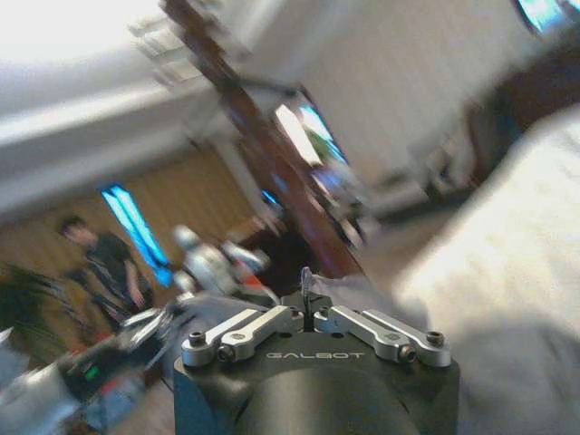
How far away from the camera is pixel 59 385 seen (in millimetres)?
391

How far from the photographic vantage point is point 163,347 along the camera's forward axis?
433mm

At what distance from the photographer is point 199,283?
2.64 m

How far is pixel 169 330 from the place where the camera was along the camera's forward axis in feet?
1.45

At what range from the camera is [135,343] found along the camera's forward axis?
422 millimetres

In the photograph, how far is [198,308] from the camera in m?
0.47

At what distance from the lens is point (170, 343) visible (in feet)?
1.43

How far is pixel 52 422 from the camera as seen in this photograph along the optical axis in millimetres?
384
